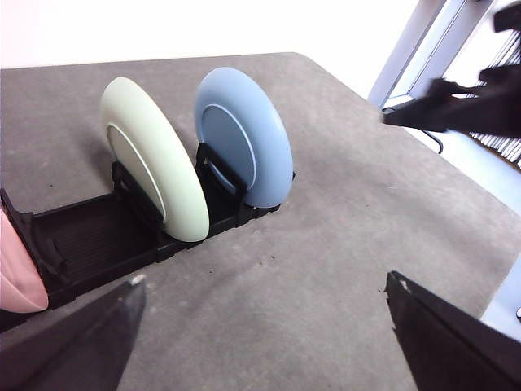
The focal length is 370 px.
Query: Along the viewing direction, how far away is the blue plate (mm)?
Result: 428 millimetres.
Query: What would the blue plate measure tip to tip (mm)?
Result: 175 millimetres.
